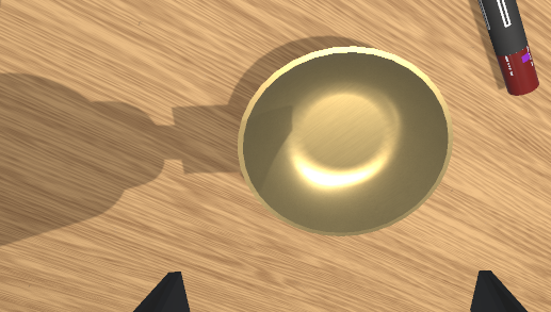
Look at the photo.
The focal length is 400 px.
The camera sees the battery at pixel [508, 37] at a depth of 20 centimetres.
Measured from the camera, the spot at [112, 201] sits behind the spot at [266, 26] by 7 centimetres.
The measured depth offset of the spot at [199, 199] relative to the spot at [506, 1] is 10 centimetres.
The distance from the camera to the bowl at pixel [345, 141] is 26 centimetres.
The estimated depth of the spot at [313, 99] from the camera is 25 centimetres.
